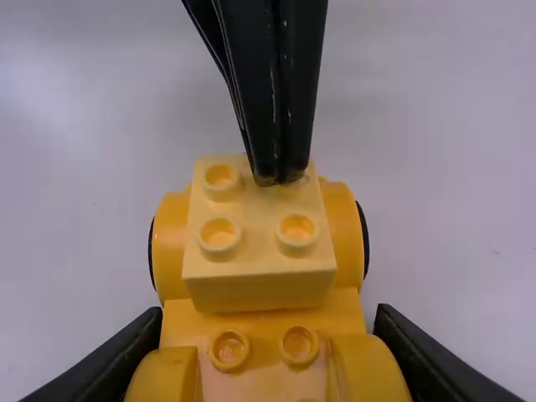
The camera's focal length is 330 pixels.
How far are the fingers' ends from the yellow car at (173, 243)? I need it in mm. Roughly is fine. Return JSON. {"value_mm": 37}
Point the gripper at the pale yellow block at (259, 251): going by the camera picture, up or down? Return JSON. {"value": "up"}
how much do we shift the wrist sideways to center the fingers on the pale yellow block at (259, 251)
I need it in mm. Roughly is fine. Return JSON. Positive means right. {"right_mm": -3}
